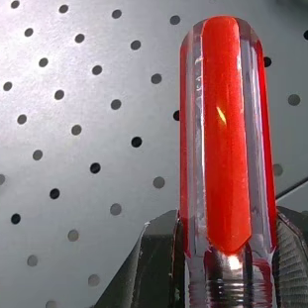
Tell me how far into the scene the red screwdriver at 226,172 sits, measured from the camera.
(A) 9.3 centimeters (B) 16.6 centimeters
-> A
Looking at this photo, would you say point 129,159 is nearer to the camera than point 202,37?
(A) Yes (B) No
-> B
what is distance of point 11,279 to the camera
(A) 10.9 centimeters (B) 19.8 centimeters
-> B
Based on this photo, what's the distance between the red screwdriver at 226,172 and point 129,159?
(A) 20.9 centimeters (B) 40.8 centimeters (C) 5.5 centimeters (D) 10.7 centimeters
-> D
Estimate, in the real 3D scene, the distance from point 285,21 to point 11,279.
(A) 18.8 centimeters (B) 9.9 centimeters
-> A
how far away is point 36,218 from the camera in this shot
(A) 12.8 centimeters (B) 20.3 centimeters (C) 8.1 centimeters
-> B
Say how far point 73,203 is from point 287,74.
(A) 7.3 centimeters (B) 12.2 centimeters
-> B
